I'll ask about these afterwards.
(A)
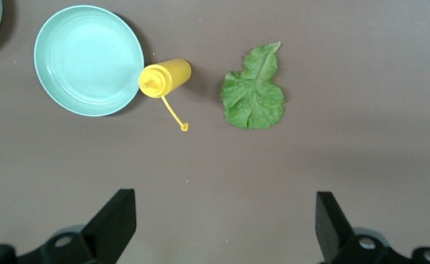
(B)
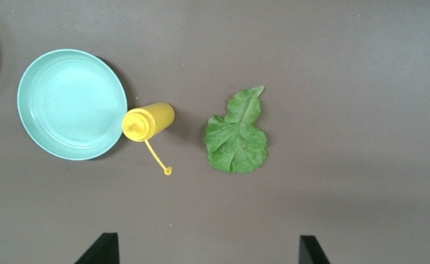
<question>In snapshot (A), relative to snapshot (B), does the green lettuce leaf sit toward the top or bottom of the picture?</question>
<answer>top</answer>
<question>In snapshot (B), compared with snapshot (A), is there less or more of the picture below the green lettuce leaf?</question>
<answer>less</answer>
